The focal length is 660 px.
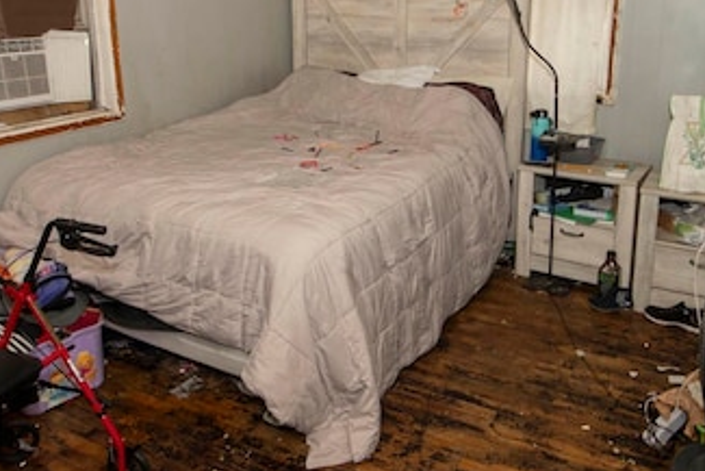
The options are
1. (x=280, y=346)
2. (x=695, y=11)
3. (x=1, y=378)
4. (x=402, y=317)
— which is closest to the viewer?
(x=1, y=378)

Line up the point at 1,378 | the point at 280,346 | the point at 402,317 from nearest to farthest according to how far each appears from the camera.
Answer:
the point at 1,378 < the point at 280,346 < the point at 402,317

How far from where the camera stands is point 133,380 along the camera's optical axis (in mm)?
2719

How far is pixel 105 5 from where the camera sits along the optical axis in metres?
3.20

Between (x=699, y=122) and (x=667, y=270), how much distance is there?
723 millimetres

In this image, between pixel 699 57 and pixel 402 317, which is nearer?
pixel 402 317

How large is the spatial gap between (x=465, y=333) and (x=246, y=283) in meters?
1.15

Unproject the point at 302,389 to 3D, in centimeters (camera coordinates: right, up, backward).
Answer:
(-15, -47, -216)

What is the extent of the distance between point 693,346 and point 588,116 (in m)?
1.39

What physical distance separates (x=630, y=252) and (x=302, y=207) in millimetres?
1755

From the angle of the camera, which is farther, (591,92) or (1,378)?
(591,92)

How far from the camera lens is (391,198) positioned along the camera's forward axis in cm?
251

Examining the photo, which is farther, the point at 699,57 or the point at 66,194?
the point at 699,57

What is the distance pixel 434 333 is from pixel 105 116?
196 centimetres

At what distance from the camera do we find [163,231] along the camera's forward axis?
2.45 meters

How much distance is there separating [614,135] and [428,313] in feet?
5.55

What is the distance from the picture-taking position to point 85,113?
3.30m

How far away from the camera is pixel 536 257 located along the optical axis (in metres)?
3.48

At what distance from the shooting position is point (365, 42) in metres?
3.99

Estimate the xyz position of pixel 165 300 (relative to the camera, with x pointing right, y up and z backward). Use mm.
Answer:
(-670, -223, -2492)

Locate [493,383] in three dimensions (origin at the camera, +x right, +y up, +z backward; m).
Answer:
(0.56, -0.56, -2.62)

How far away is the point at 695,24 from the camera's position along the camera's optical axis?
3.18 m

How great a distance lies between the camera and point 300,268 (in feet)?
6.97
